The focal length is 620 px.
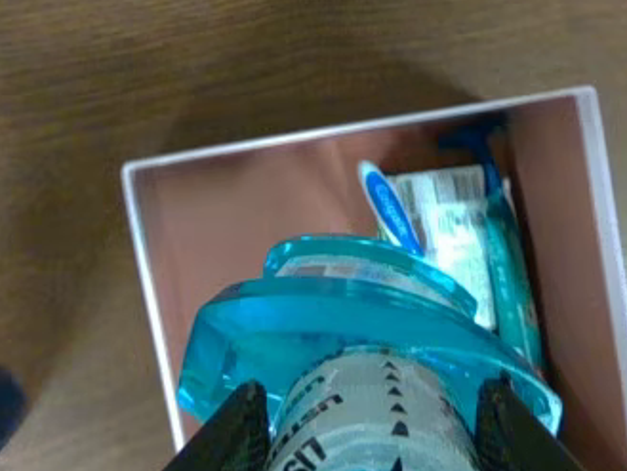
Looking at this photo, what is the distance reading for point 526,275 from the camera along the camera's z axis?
314 millimetres

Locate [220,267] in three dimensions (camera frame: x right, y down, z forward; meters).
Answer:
(-0.047, 0.016, 0.325)

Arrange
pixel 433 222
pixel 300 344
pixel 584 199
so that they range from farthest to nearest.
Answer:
pixel 433 222 > pixel 584 199 > pixel 300 344

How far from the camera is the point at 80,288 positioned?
1.046 feet

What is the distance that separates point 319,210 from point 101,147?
11.2cm

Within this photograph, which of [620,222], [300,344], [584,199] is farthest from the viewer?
[620,222]

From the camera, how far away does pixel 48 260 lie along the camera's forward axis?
31.6 centimetres

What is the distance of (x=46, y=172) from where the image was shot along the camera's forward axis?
0.312 meters

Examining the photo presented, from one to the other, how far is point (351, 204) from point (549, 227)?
103 mm

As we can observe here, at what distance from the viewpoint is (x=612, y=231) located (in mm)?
254

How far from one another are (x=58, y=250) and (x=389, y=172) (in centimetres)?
17.0

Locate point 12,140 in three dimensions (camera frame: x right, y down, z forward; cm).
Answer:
(-14.3, -4.6, 30.9)

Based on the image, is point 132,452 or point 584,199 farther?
point 132,452

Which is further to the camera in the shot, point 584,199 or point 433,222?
point 433,222

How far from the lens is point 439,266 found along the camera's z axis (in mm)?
305

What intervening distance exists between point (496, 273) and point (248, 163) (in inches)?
5.48

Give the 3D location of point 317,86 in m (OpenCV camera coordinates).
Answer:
(0.003, -0.079, 0.324)

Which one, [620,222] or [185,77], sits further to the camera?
[620,222]

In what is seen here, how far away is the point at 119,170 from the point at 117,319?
0.074 metres

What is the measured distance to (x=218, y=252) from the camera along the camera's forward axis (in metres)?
0.325

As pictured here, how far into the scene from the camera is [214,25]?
1.035 feet

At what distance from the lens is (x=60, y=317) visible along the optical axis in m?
0.319
